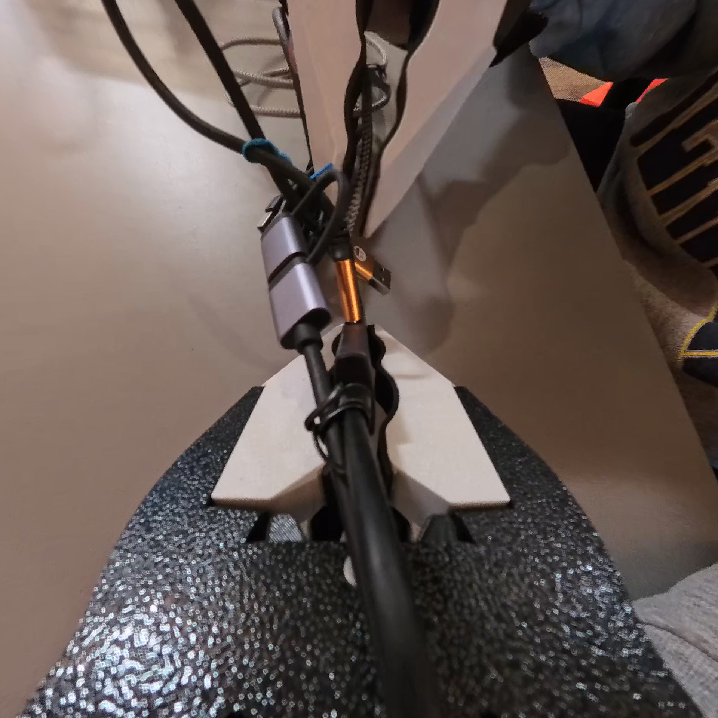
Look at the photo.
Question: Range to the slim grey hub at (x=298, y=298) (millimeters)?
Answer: 76mm

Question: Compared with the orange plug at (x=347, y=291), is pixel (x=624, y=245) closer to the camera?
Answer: No

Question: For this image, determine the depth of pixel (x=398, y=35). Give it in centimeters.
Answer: 13.7cm

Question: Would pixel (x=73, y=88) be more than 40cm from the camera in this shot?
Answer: No

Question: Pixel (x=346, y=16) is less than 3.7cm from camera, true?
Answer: No

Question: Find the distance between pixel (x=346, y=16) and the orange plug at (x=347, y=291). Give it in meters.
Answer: 0.078m

